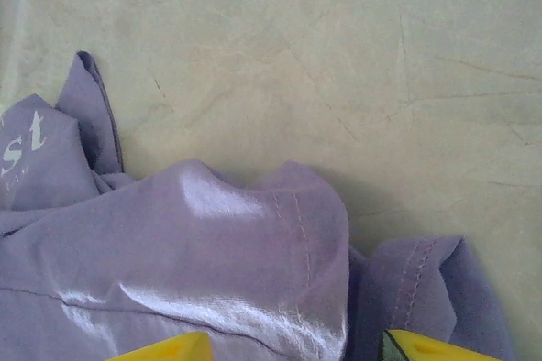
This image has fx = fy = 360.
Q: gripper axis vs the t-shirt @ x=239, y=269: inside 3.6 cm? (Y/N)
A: Y
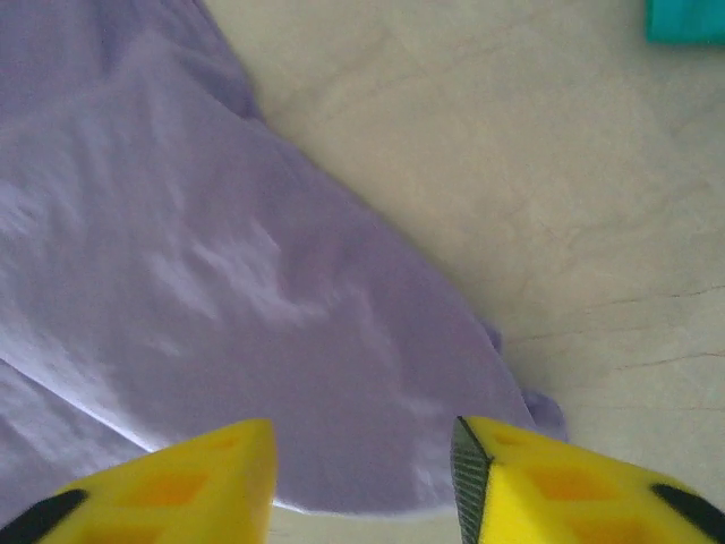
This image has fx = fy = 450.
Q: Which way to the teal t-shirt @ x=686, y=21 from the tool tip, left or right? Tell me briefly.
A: Right.
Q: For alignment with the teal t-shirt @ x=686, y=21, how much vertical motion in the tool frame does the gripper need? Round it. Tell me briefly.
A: Just 8 cm up.
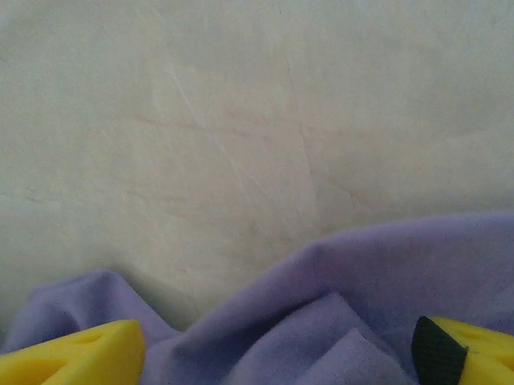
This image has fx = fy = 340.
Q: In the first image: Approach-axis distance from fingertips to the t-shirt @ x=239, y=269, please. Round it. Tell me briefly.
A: About 5 cm, forward only.
